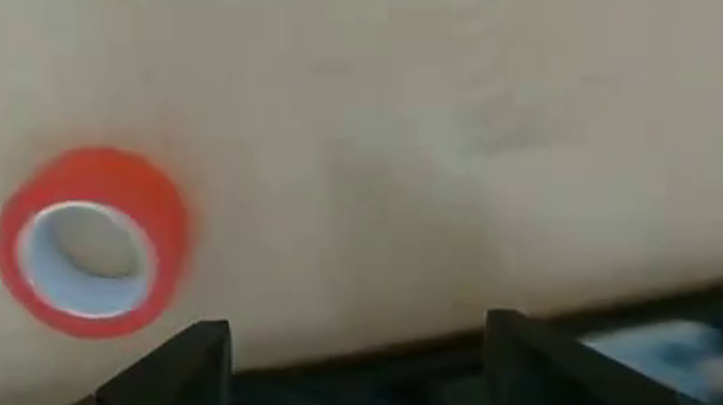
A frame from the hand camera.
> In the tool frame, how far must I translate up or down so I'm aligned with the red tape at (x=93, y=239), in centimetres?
Down by 2.8 cm
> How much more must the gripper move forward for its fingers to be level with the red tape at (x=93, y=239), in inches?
4.4 in
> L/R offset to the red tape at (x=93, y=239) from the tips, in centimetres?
Left by 8.1 cm
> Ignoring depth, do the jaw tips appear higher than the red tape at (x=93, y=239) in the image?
No
